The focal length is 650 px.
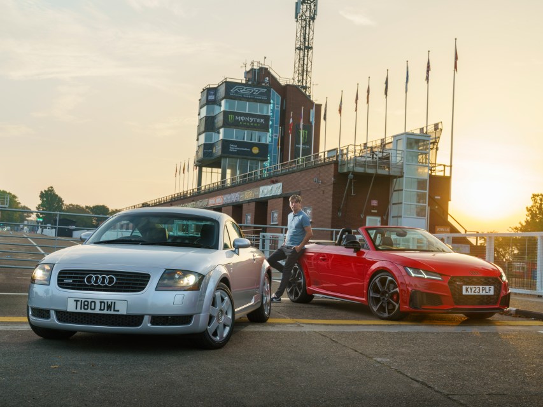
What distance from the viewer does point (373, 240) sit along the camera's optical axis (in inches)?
400

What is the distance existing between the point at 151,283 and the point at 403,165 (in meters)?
35.7

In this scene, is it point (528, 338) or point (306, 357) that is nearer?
point (306, 357)

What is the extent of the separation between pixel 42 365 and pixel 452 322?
6099mm

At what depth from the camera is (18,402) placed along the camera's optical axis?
161 inches

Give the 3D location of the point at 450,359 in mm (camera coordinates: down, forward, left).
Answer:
(1495, 6206, -1712)

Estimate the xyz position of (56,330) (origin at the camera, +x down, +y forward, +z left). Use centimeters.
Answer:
(128, 649, 216)

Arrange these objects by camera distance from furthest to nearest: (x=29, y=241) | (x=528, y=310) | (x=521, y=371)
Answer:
(x=29, y=241) → (x=528, y=310) → (x=521, y=371)

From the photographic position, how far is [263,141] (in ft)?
240

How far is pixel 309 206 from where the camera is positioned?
42.9 m

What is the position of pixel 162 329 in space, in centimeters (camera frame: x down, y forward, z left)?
(115, 592, 100)

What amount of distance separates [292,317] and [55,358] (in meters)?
4.39

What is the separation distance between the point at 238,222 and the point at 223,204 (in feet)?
17.7

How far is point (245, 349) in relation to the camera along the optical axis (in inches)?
254

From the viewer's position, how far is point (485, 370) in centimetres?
572

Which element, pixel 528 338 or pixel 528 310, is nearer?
pixel 528 338

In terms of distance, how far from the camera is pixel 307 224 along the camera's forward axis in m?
11.1

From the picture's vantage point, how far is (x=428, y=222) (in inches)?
1651

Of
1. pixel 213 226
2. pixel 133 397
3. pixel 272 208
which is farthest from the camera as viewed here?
pixel 272 208

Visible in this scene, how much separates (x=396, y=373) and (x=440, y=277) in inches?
143

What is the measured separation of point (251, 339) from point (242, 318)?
190 cm

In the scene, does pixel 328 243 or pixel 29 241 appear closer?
pixel 328 243

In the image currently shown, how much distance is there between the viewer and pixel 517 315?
1069 centimetres
